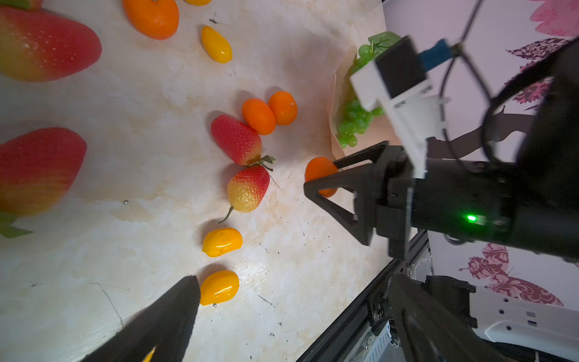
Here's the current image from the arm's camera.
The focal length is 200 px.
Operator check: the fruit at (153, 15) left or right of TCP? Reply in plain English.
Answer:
In this image, the fruit at (153, 15) sits on the gripper's left.
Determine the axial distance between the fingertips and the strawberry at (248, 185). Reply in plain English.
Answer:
The approach-axis offset between the TCP and the strawberry at (248, 185) is 0.119 m.
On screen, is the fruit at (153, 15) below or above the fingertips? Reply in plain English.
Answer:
The fruit at (153, 15) appears above the fingertips in the image.
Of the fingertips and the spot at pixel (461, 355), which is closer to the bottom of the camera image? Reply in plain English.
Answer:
The spot at pixel (461, 355) is closer to the bottom edge than the fingertips.
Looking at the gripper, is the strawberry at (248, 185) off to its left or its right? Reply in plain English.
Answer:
Horizontally, the strawberry at (248, 185) is offset from the gripper to the left.
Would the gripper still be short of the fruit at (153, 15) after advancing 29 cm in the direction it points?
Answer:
No.
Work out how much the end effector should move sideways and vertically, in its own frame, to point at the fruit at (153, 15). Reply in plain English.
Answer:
To center the fruit at (153, 15) on the tool axis, the gripper moves 0.117 m left and 0.123 m up.
